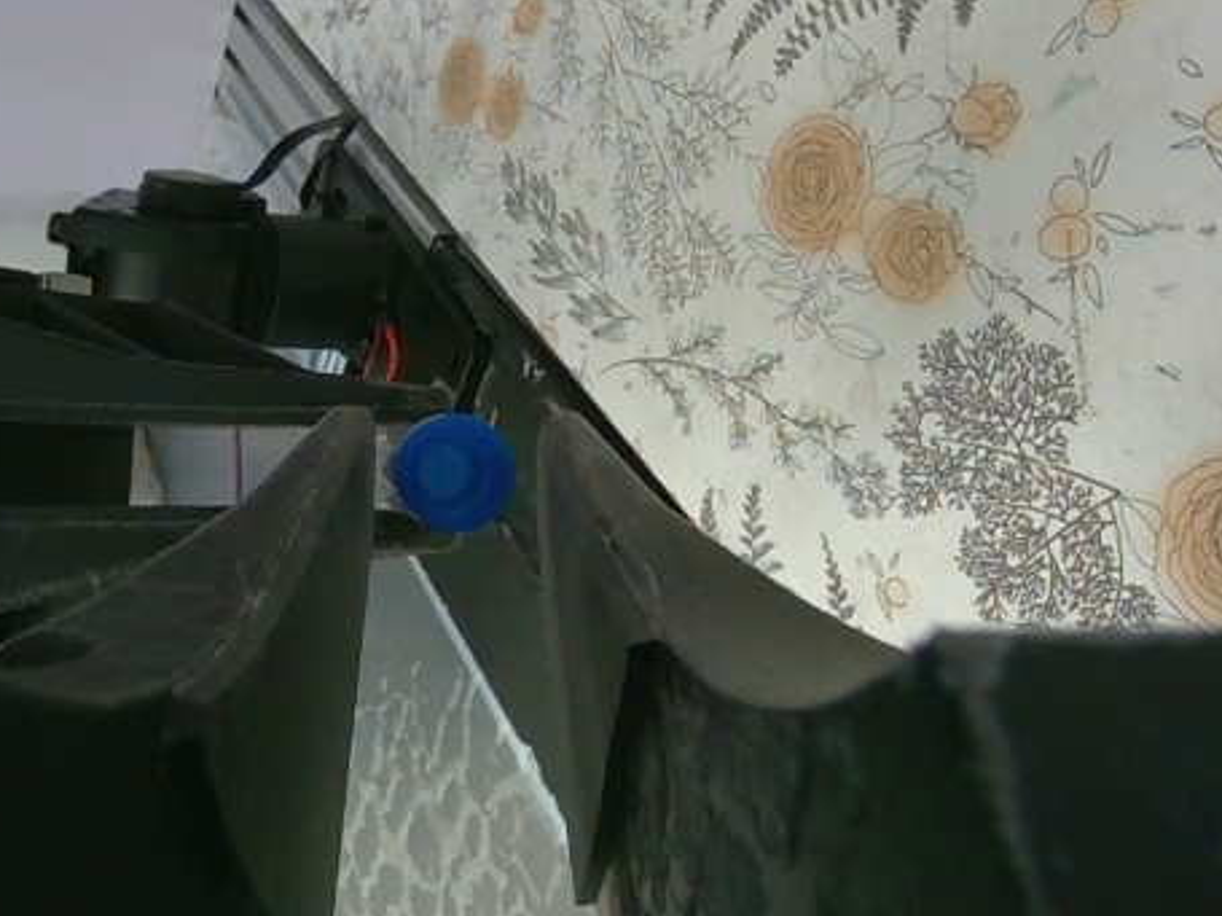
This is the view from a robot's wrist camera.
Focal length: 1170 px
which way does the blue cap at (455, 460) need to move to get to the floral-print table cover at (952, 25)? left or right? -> Right.
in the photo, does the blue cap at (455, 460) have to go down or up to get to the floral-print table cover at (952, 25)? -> Up.
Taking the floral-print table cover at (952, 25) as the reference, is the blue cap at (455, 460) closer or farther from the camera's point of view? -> Closer.
